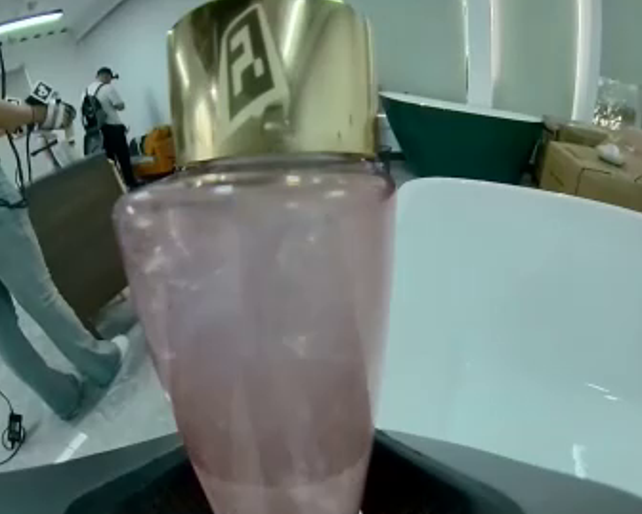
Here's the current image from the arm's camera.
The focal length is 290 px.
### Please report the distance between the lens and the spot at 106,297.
980 millimetres

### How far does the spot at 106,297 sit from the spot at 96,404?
427 millimetres

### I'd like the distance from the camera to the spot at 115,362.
882 millimetres

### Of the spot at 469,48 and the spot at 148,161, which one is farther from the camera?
the spot at 148,161

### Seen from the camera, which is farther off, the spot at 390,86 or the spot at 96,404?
the spot at 390,86

